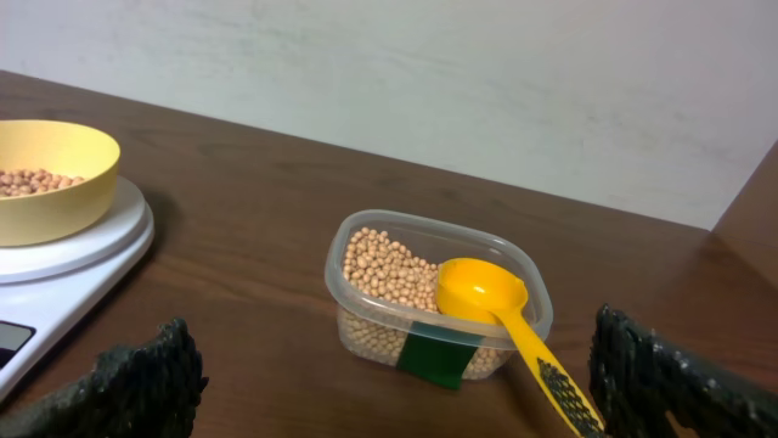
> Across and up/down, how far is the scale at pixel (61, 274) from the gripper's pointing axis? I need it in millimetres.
Left by 222 mm, down by 75 mm
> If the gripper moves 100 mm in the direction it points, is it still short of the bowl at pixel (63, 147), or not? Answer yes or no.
Yes
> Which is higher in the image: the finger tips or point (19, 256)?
Point (19, 256)
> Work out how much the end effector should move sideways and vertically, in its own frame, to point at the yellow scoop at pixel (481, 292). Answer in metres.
Right by 0.069 m, down by 0.098 m
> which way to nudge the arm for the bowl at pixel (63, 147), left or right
Left
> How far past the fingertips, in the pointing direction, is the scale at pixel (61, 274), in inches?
Around 6.0 in
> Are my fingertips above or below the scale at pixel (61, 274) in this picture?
Below
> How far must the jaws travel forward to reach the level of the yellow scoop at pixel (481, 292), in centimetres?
Around 16.7 cm
